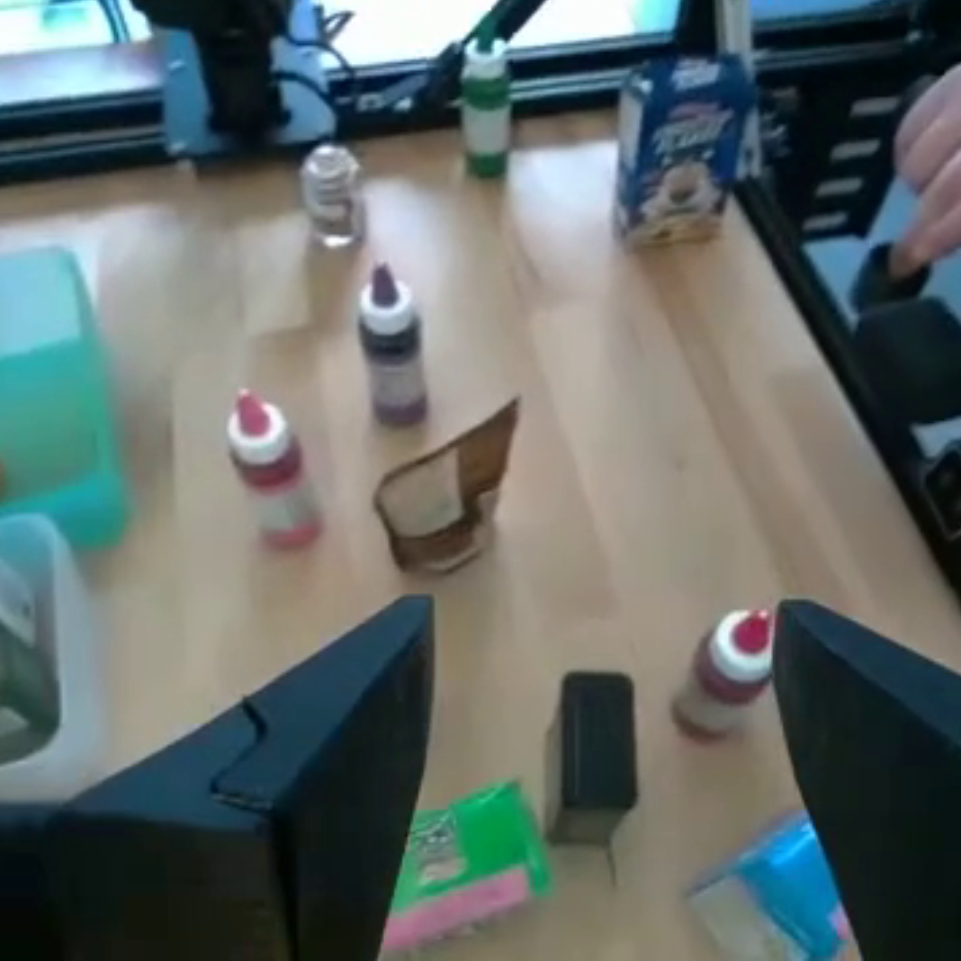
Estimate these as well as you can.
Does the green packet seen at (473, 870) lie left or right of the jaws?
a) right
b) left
b) left
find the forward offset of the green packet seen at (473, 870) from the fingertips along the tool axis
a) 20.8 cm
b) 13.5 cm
b) 13.5 cm
